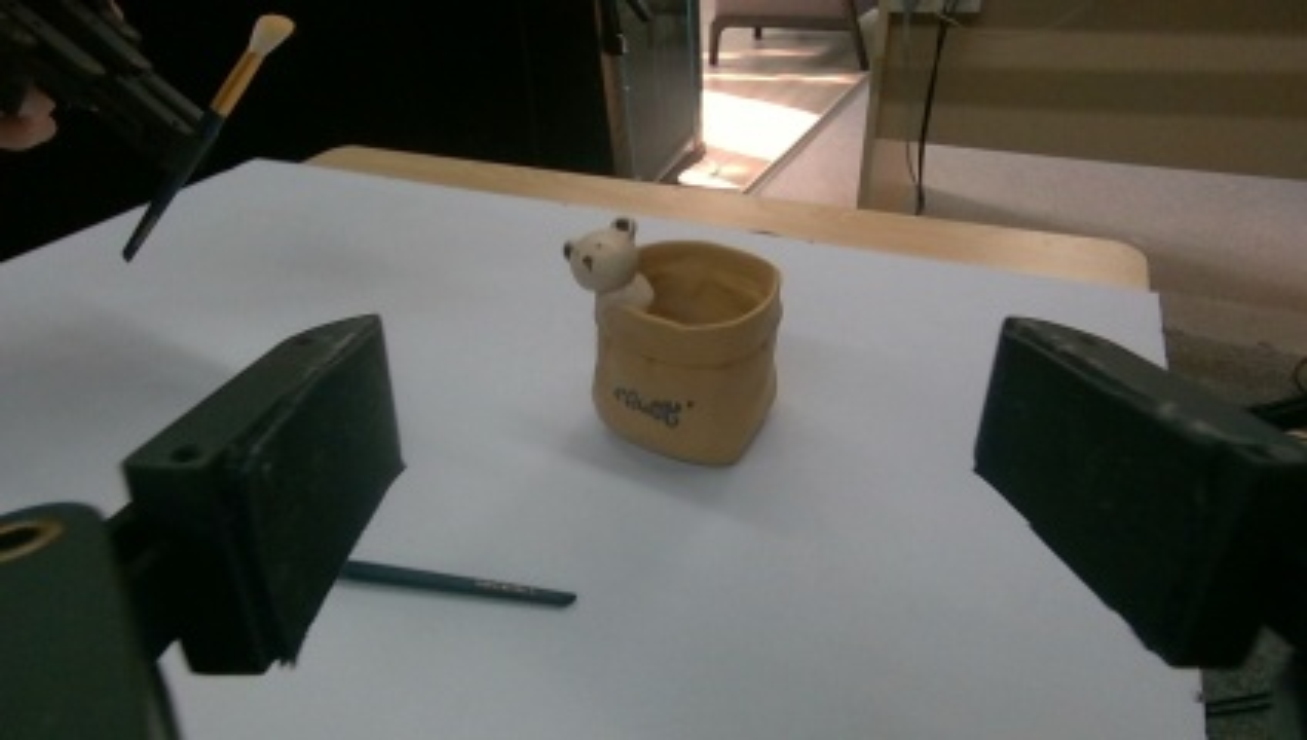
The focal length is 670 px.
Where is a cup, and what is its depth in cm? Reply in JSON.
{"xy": [688, 356], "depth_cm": 26.2}
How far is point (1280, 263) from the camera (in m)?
1.620
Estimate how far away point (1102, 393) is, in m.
0.074
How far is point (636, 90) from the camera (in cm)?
181.6
